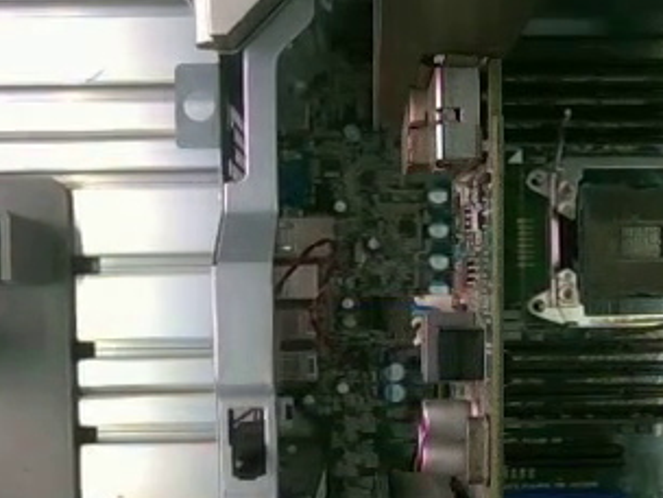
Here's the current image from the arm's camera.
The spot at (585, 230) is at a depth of 0.381 metres.
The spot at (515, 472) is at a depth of 0.375 metres.
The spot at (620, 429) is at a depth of 0.373 metres.
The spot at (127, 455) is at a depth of 0.405 metres.
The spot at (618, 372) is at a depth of 0.375 metres.
